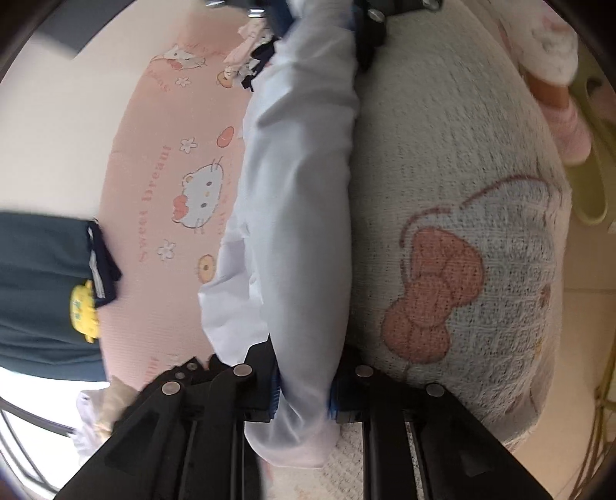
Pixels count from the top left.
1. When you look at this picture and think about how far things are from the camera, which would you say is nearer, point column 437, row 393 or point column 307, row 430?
Of point column 437, row 393 and point column 307, row 430, the camera is closer to point column 437, row 393.
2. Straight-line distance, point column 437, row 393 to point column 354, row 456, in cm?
Between point column 437, row 393 and point column 354, row 456, the distance is 8.8 cm.
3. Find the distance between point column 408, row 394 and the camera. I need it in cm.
Measured from the camera, point column 408, row 394 is 6.8 cm away.
